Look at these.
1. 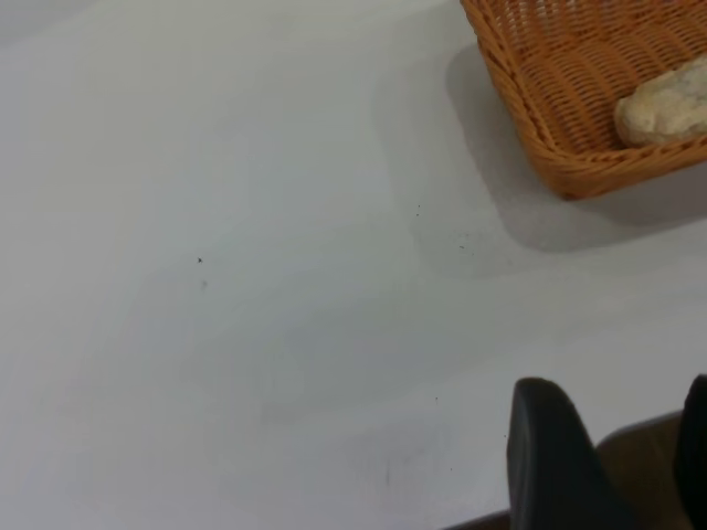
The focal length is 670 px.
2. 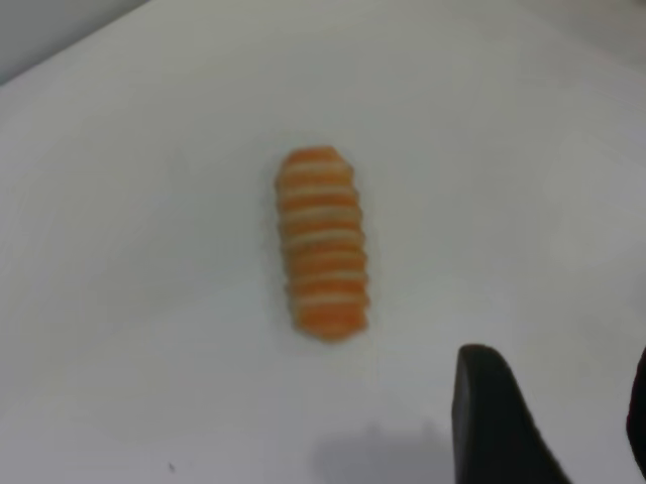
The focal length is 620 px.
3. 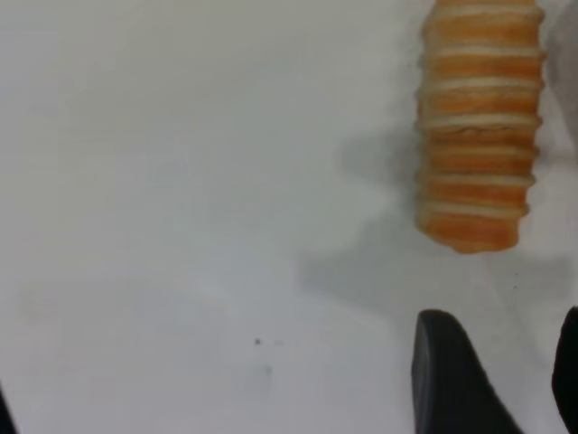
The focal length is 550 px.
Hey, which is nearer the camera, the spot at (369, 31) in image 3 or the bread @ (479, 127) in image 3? bread @ (479, 127) in image 3
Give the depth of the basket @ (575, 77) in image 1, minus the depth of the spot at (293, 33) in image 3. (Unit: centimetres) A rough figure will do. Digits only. 15
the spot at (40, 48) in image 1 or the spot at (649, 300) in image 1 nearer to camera spot at (649, 300) in image 1
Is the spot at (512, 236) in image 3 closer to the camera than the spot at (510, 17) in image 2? yes
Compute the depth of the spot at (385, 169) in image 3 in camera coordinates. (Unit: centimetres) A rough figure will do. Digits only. 35
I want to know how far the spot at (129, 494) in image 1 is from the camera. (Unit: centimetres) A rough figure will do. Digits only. 43
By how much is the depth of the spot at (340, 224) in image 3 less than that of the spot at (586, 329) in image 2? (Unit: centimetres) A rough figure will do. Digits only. 9
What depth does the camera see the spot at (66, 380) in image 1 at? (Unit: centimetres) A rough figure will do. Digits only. 48
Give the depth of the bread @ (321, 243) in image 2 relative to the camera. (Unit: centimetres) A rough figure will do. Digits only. 44
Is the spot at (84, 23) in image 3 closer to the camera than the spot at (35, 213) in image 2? yes
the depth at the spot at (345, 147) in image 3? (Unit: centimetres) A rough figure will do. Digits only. 36
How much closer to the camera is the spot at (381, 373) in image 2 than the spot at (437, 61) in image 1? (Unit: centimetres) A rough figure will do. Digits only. 11
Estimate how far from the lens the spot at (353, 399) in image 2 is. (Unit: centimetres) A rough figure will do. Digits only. 45
